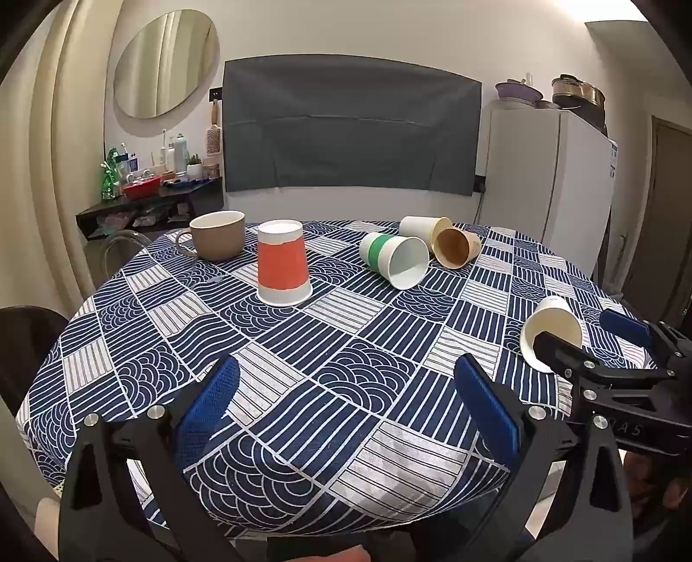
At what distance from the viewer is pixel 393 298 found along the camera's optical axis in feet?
1.13

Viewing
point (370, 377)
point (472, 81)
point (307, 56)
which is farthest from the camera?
point (472, 81)

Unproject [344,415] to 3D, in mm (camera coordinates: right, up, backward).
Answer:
(0, -104, -190)

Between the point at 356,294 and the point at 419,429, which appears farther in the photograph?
the point at 356,294

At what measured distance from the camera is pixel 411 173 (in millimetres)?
1106

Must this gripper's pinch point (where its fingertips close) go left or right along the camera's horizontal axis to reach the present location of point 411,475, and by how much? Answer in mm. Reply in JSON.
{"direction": "right", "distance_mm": 46}

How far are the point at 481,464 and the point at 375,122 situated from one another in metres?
1.17

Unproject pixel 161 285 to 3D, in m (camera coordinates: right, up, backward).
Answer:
(-0.283, -0.005, -0.343)

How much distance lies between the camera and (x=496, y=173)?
41.66 inches

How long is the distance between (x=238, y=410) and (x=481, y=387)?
18.2 centimetres

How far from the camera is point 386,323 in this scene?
301mm

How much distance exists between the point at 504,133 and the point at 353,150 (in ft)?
2.39

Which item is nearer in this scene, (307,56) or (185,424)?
(185,424)

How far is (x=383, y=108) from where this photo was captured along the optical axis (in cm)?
95.3

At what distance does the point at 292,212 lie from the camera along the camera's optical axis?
44.59 inches

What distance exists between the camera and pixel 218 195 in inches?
39.47

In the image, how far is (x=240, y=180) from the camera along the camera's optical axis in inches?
40.70

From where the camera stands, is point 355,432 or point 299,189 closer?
point 355,432

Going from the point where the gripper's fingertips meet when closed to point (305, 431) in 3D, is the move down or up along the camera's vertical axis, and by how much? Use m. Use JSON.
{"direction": "down", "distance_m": 0.076}

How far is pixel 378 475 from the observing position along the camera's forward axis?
0.475ft

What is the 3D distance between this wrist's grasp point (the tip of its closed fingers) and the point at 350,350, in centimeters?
13.1

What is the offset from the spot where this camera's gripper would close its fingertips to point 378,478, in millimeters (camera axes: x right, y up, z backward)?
(23, -97, -12)

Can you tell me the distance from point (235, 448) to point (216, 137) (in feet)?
3.79

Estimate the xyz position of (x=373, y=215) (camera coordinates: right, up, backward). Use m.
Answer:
(0.128, 0.300, -1.182)

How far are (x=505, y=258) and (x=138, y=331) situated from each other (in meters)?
0.66

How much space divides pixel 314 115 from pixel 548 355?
3.687 feet

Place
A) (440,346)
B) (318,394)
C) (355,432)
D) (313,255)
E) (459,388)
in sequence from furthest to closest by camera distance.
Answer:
1. (313,255)
2. (440,346)
3. (318,394)
4. (355,432)
5. (459,388)
